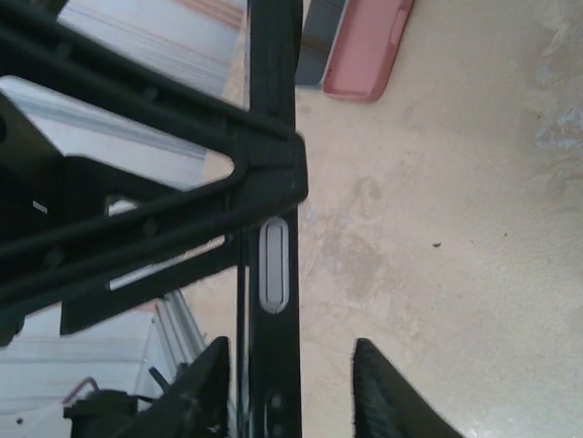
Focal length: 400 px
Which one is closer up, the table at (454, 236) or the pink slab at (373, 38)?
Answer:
table
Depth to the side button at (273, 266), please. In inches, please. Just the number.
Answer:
3.4
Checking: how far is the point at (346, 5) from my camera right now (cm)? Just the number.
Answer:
33.2
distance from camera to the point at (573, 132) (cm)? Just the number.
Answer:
17.3
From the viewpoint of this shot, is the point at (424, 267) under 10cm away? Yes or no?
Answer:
No
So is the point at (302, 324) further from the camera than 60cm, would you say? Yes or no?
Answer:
No
